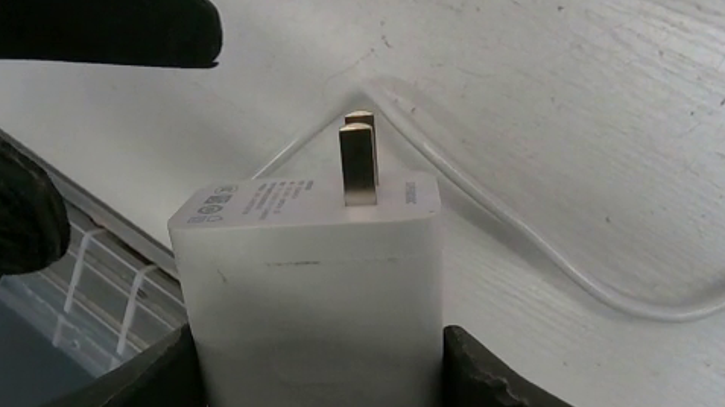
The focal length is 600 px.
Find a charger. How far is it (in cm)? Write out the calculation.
Pixel: (312, 275)
Endpoints: (183, 287), (440, 279)
Apparent size = sqrt((440 - 183)^2 + (287 - 279)^2) = 257 px
Actual size ≈ 5.1 cm
Distance = focal length * actual size / apparent size = 600 * 5.1 / 257 = 11.9 cm
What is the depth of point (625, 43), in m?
0.229
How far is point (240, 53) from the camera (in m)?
0.300
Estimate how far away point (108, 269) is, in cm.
37.5
